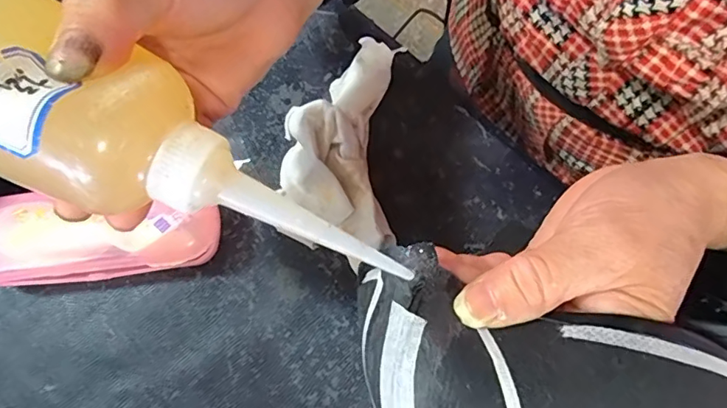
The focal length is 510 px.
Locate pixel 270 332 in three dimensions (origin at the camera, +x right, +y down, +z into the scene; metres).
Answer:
(-0.058, 0.081, 0.320)

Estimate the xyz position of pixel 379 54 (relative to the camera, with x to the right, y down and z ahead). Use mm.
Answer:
(10, -95, 326)

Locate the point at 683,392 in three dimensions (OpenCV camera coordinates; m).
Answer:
(0.102, 0.060, 0.162)

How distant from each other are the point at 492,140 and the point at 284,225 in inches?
8.29

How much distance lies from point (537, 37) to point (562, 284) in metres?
0.20

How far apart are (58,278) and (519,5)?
1.071ft

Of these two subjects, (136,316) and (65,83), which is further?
(136,316)

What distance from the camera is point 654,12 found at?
24.4cm

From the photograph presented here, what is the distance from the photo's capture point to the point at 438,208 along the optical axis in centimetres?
33.4

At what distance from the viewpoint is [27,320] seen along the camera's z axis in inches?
12.66

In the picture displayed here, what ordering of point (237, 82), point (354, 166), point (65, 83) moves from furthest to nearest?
point (354, 166), point (237, 82), point (65, 83)

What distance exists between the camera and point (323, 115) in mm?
310

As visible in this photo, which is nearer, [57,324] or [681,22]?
[681,22]

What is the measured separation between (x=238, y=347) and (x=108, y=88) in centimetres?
20.6

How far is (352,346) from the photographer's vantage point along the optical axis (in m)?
0.32

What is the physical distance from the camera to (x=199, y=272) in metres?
0.33

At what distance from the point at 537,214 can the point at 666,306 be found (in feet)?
0.55

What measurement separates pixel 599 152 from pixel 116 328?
34.7 centimetres

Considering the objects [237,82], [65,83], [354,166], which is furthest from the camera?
[354,166]

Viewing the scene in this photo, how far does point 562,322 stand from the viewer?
169mm

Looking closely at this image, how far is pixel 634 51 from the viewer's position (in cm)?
26.3

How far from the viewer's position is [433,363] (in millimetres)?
158

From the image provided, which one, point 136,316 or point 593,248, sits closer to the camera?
point 593,248
